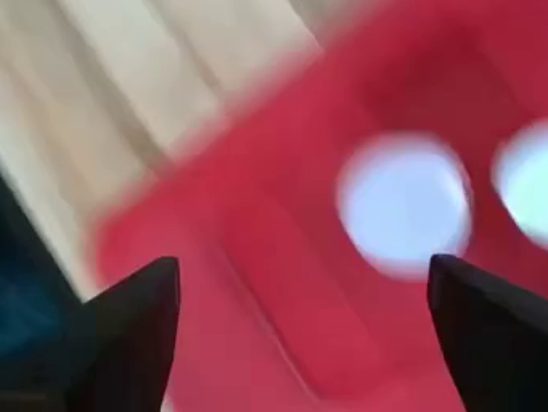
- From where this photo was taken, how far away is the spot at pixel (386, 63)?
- 20 centimeters.
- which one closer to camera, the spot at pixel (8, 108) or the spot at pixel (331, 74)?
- The spot at pixel (331, 74).
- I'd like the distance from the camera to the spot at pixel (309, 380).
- 24 centimeters.
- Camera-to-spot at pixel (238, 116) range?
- 23 centimeters.
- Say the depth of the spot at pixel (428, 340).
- 21 centimeters.
